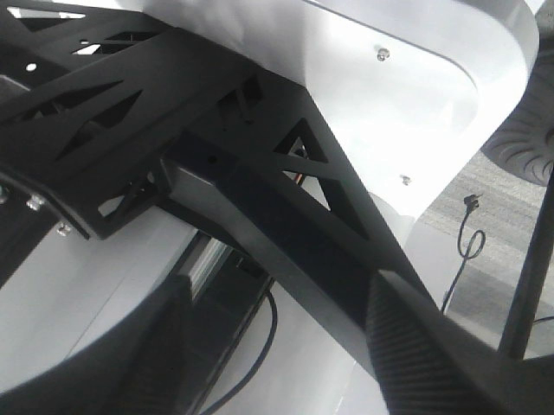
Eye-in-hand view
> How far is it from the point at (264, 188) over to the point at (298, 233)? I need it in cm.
approximately 4.2 centimeters
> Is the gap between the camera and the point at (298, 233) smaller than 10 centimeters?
no
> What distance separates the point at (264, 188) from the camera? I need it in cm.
approximately 28.4 centimeters
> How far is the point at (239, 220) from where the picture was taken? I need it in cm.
approximately 29.1 centimeters
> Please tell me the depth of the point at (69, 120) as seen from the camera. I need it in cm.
approximately 27.3 centimeters
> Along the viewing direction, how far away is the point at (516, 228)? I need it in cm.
approximately 131.4 centimeters
